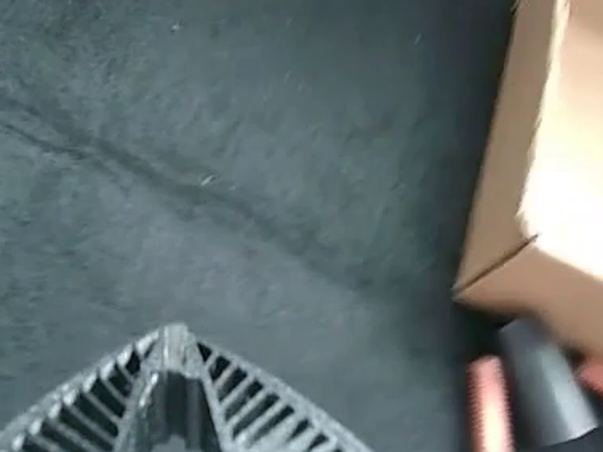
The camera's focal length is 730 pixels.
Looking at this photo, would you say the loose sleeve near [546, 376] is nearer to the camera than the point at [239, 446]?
No
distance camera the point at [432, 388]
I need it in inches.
Around 9.0 inches.
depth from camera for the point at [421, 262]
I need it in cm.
It's 24.9 centimeters away.
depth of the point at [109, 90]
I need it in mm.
Somewhere near 249 millimeters.
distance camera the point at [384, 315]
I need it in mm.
234 millimeters, roughly.
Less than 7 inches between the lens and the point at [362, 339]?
No
